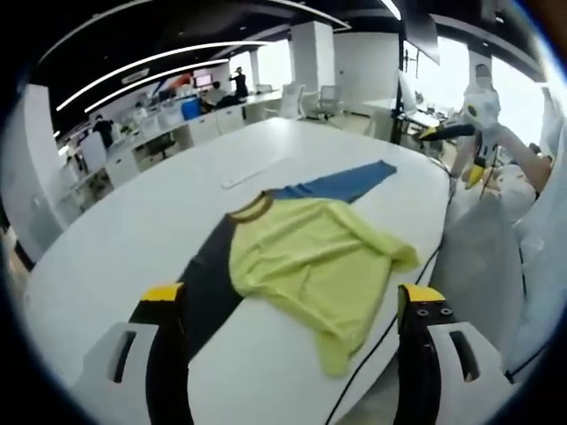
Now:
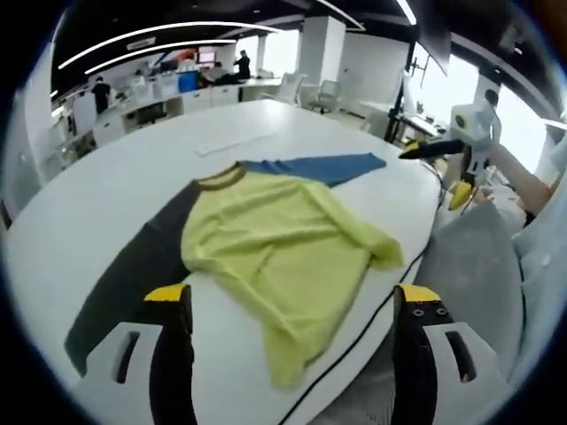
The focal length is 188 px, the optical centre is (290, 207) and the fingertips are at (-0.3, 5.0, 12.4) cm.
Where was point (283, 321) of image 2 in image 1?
[329, 326]
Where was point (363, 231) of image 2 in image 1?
[383, 241]
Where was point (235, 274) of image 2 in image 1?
[284, 295]
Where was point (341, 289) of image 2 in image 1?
[371, 292]
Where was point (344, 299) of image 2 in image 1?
[375, 299]
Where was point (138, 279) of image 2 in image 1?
[196, 311]
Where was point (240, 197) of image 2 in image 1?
[274, 226]
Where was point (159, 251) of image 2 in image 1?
[210, 283]
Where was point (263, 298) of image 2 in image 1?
[310, 310]
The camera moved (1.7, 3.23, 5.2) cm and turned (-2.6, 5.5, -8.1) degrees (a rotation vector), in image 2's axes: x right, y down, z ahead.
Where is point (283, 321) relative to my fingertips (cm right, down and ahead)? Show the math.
Match in image 1: (329, 326)
Lens distortion: too large to triangulate
Estimated depth ≈ 18.0 cm
Right of the camera ≈ -0.9 cm
Down from the camera ≈ 12.7 cm
From the fingertips = (right, down, depth) - fingertips = (-0.9, 12.7, 18.0) - (-0.3, 5.0, 12.4) = (-0.6, 7.7, 5.6) cm
Is that point where the fingertips would close? no
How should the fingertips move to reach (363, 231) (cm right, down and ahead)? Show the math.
Match in image 1: (383, 241)
Lens distortion: too large to triangulate
Estimated depth ≈ 28.5 cm
Right of the camera ≈ 11.7 cm
Down from the camera ≈ 3.9 cm
From the fingertips = (right, down, depth) - fingertips = (11.7, 3.9, 28.5) - (-0.3, 5.0, 12.4) = (12.0, -1.1, 16.1) cm
Is that point where the fingertips would close? no
